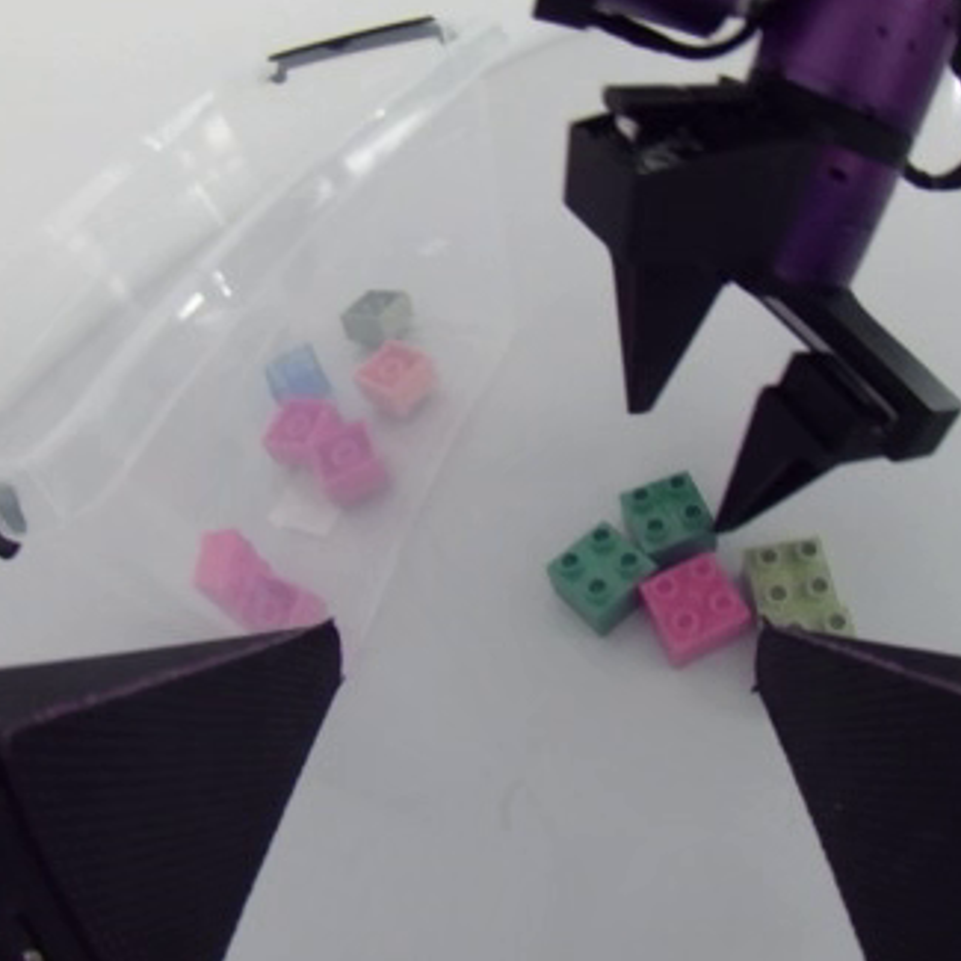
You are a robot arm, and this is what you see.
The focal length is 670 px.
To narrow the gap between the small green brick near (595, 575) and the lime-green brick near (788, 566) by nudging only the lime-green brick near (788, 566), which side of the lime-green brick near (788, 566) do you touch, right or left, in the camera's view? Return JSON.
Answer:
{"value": "right"}
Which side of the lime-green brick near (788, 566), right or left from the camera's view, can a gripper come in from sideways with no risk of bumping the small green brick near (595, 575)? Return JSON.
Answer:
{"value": "right"}
